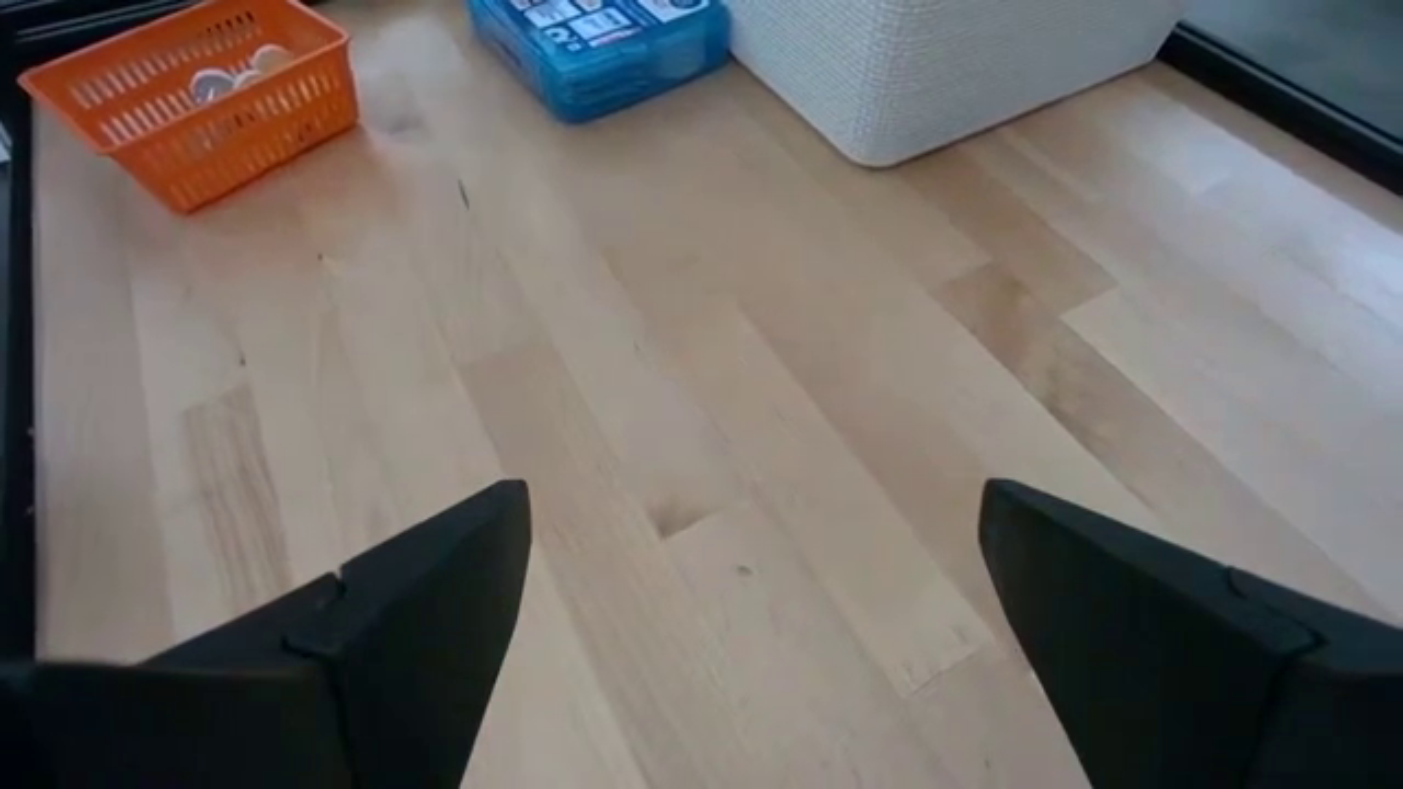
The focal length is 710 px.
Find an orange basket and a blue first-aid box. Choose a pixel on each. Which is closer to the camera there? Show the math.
Orange basket: at (191, 150), depth ≈ 39.1 cm
Blue first-aid box: at (601, 53), depth ≈ 43.7 cm
Compare the depths: 39.1 < 43.7
Closer to the camera: orange basket
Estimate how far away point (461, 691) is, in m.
0.083
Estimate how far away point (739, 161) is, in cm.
43.8
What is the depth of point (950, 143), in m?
0.445
